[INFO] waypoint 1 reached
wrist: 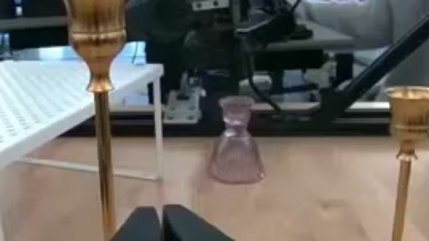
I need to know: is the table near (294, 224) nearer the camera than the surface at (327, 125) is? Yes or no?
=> Yes
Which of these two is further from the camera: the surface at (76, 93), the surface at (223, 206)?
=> The surface at (223, 206)
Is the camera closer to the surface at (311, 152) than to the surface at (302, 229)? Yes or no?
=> No
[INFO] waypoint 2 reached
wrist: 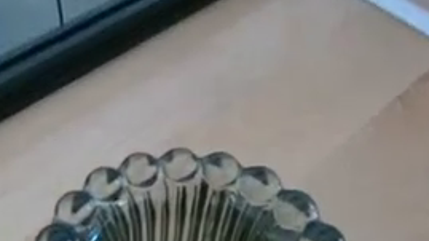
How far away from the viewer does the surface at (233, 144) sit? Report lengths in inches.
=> Approx. 8.4 inches
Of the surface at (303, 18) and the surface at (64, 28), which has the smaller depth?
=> The surface at (64, 28)
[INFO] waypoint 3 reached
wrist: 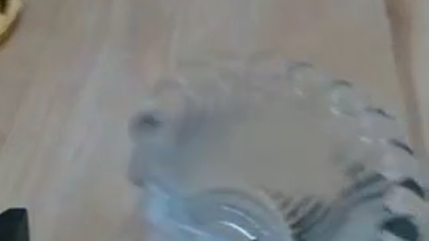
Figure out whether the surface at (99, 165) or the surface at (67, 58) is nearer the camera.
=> The surface at (99, 165)
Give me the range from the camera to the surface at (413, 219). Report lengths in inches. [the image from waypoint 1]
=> Approx. 21.0 inches
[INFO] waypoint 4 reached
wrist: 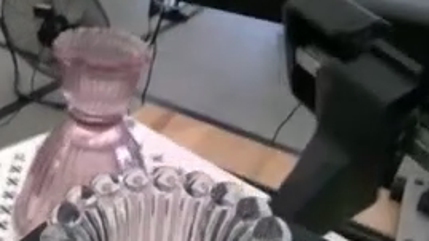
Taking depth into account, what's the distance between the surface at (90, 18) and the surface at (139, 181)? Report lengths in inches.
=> Approx. 89.6 inches
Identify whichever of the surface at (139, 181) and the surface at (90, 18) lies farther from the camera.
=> The surface at (90, 18)
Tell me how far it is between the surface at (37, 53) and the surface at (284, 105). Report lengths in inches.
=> Approx. 49.7 inches
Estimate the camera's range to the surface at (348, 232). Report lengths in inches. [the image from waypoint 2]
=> Approx. 7.3 inches
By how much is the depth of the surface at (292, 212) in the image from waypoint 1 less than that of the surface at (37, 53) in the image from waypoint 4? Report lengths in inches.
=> 69.2 inches
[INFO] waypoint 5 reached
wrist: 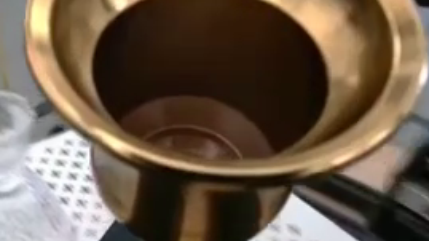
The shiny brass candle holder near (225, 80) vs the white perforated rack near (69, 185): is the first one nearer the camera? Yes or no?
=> Yes
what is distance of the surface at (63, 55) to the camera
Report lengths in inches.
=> Approx. 2.5 inches
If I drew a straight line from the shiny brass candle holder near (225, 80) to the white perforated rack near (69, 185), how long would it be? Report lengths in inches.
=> Approx. 9.8 inches
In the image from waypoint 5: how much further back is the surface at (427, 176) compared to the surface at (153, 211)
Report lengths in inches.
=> Approx. 6.6 inches
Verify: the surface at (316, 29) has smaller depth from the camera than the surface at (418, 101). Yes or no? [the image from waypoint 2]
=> No
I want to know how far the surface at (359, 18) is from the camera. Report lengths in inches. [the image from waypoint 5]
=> Approx. 2.9 inches
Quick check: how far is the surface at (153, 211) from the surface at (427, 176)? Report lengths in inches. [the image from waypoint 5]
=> Approx. 7.5 inches
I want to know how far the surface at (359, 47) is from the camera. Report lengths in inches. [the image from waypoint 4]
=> Approx. 7.4 inches
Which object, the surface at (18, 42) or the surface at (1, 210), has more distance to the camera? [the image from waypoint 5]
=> The surface at (18, 42)
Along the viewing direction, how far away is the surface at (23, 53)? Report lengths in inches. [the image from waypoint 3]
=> Approx. 7.4 inches
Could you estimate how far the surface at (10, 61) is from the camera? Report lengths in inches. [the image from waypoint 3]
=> Approx. 7.3 inches
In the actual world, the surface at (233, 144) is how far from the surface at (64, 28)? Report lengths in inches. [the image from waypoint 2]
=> Approx. 4.0 inches
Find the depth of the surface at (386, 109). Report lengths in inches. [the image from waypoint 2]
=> Approx. 9.2 inches
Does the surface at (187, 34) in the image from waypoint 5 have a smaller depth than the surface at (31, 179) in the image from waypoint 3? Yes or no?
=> Yes
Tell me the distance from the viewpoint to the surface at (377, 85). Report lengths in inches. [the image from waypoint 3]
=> Approx. 8.7 inches
